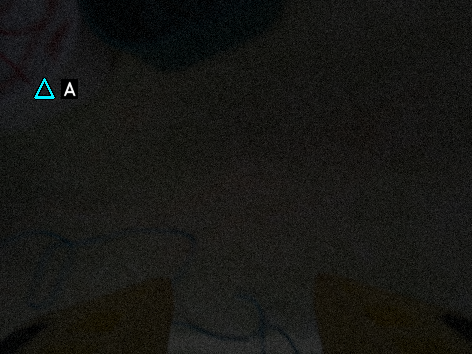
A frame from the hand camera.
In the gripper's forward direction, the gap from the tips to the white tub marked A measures 151 mm.
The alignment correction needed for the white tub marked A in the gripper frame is 146 mm left and 43 mm up.
